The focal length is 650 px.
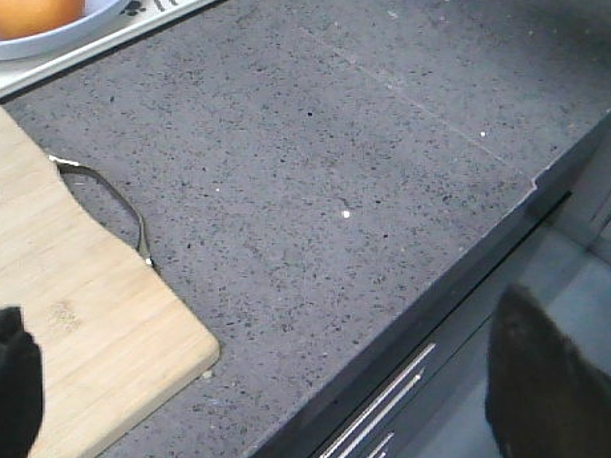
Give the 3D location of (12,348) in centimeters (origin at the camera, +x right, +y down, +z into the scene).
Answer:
(-4.1, 1.7, 9.1)

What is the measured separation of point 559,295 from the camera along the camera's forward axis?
4.434 feet

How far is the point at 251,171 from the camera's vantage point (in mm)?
412

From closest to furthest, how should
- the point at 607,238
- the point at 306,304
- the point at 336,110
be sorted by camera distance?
1. the point at 306,304
2. the point at 336,110
3. the point at 607,238

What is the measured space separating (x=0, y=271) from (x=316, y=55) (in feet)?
0.88

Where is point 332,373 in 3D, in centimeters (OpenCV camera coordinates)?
(1.4, 7.4, 33.3)

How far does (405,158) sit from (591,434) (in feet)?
1.16

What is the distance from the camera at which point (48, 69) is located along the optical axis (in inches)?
17.39

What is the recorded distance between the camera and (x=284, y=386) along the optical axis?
327 mm

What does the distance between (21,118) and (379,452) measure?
1.873 ft

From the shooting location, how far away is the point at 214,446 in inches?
12.12

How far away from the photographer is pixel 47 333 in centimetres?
32.0

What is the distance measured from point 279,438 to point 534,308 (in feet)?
0.81

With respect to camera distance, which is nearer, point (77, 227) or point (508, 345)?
point (508, 345)

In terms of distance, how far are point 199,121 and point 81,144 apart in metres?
0.08

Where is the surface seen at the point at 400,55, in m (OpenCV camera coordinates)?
(0.071, -0.130, 0.488)

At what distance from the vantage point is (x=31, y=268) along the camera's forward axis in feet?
1.12

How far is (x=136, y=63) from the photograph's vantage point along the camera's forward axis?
469mm

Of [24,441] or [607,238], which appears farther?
[607,238]

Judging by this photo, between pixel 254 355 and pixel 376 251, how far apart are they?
96 millimetres

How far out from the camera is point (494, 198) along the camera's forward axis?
0.41m

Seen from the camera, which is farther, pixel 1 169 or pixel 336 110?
pixel 336 110

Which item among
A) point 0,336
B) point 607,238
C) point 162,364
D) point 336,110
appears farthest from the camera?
point 607,238
